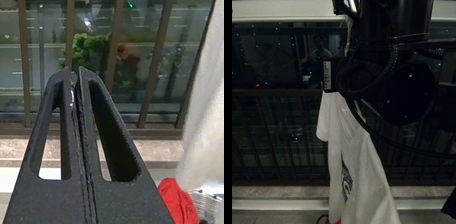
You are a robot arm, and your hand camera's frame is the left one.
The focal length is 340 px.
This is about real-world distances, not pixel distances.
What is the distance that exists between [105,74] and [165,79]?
202 millimetres

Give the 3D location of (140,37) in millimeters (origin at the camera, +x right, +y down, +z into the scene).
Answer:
(82, -223, 1035)

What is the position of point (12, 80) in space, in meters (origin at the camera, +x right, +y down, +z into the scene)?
(-0.328, -0.106, 1.086)

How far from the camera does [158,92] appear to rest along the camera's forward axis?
1.189 metres

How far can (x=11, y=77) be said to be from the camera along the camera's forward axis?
3.540ft

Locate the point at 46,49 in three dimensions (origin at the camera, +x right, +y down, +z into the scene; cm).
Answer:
(-19.9, -19.3, 102.1)

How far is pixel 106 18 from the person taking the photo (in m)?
0.979

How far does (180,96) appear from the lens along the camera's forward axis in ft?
3.959

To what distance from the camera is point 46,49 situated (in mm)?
1023

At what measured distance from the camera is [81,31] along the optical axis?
0.998m

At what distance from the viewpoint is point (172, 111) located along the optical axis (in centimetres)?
124.7

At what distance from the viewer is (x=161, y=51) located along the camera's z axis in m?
1.067

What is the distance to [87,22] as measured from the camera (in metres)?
0.979

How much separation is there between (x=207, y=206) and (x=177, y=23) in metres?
0.509
